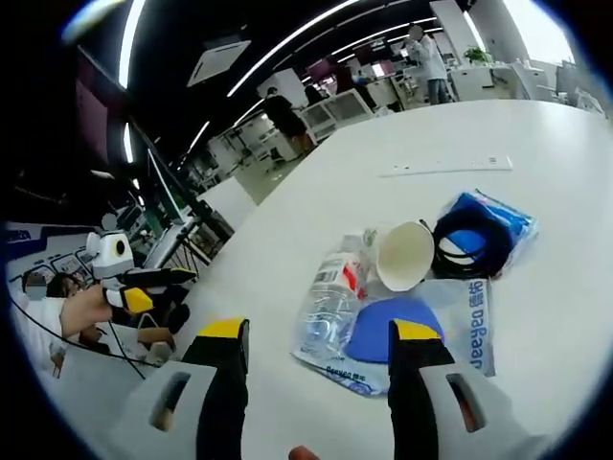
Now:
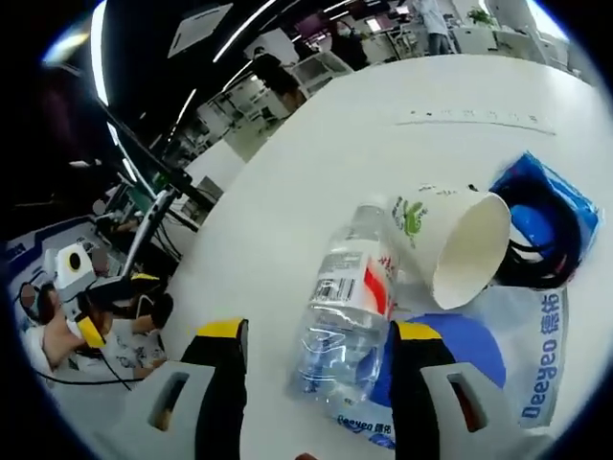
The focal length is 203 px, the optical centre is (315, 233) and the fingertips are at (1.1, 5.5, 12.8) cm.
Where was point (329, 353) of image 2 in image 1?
[320, 324]
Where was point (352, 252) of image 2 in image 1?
[337, 259]
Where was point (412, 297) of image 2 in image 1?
[376, 288]
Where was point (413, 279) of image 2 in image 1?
[375, 276]
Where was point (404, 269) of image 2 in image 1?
[371, 271]
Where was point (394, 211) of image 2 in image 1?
[364, 236]
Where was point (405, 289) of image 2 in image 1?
[372, 283]
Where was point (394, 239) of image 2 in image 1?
[363, 253]
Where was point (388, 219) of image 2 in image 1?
[361, 241]
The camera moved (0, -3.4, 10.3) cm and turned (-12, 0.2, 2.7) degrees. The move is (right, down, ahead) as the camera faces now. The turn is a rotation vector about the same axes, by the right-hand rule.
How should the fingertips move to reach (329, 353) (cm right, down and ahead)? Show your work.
In image 1: (320, 324)
Lens distortion: too large to triangulate
Depth by eye: about 13.8 cm
Right of the camera: about 1.0 cm
Down from the camera: about 9.3 cm
From the fingertips = (right, down, depth) - fingertips = (1.0, 9.3, 13.8) - (1.1, 5.5, 12.8) = (-0.1, 3.8, 1.0) cm
Between the fingers? no
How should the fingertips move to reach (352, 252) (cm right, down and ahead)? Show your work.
In image 1: (337, 259)
Lens distortion: small
Without the rotation = (337, 259) rotated by (12, -0.2, -2.7) degrees = (336, 215)
Shift in y = 215 - 252 = -37 px
Pixels from centre = 215 - 233 = -18 px
Depth = (focal length * move down - pixels from centre * move ahead) / shift = (203 * (-3.4) - (-18) * 10.3) / (-37) = (-690.2 - (-185.4)) / (-37) = -504.8 / (-37) = 13.6 cm
Right of the camera = (x - centre x) * depth / focal length = (352 - 315) * 13.6 / 203 = 2.5 cm
Down from the camera = (y - centre y) * depth / focal length = (252 - 233) * 13.6 / 203 = 1.3 cm
From the fingertips = (right, down, depth) - fingertips = (2.5, 1.3, 13.6) - (1.1, 5.5, 12.8) = (1.4, -4.2, 0.8) cm
Between the fingers? no
